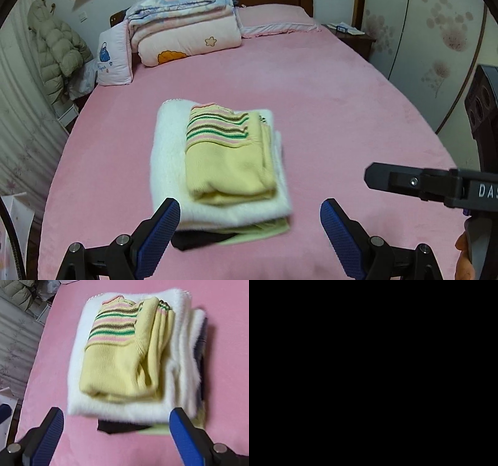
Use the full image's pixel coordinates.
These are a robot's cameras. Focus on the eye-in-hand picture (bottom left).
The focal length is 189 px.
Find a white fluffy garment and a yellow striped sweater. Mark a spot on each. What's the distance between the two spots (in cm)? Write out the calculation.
White fluffy garment: at (181, 363), depth ≈ 29.3 cm
Yellow striped sweater: at (122, 361), depth ≈ 29.4 cm
Gap in the image plane ≈ 9.6 cm
Depth gap = 29.4 − 29.3 = 0.1 cm
Total distance = √(gap in the image plane² + depth gap²) = √(9.6² + 0.1²) = 9.6 cm
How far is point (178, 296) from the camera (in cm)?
32.3
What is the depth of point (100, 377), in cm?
30.1
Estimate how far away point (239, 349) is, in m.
0.336
